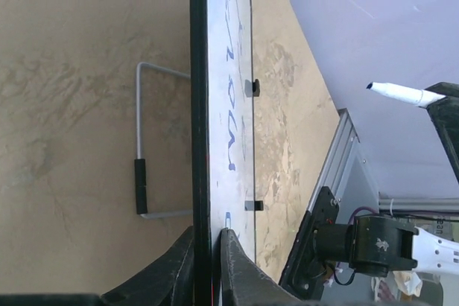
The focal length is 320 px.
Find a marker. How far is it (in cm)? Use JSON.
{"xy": [419, 97], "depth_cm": 18.3}
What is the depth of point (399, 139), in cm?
68.2
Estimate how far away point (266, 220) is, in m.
0.463
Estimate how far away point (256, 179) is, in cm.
44.8
